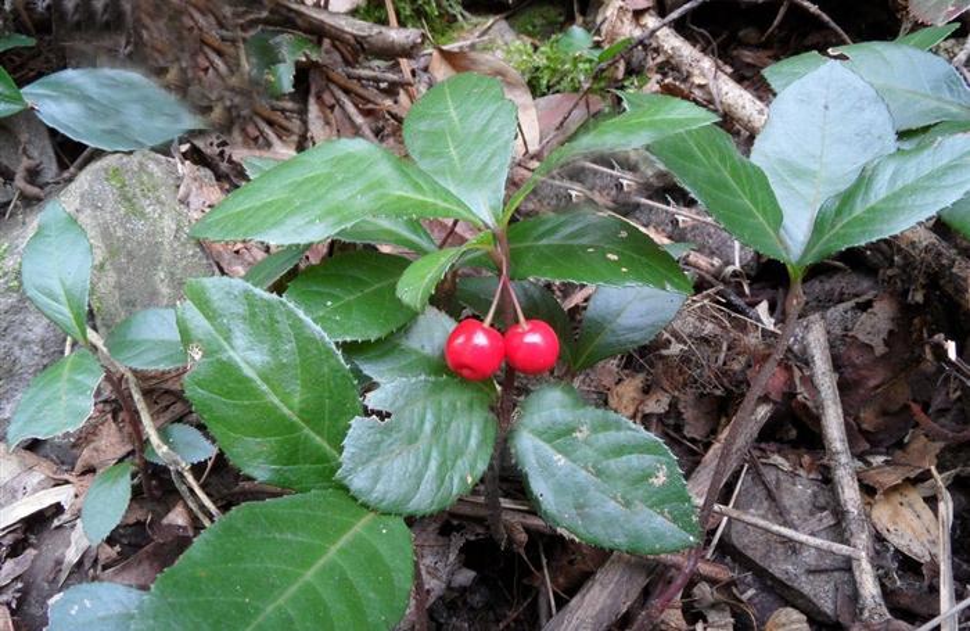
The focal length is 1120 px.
(1) So how long's the pair of red berry at (494, 348)?
Solution: Approx. 0.5in
(2) The green leaf at (329, 197) is how far from the camera?
Solution: Approx. 5.5in
(3) What depth does the camera see the gray rock at (135, 235) at?
Solution: Approx. 7.9in
(4) If I'm looking through this camera, how far away is the pair of red berry at (494, 348)?
Solution: Approx. 5.4in
(5) Report the longest visible dimension of the dry stick at (844, 472).
Solution: Approx. 2.0in
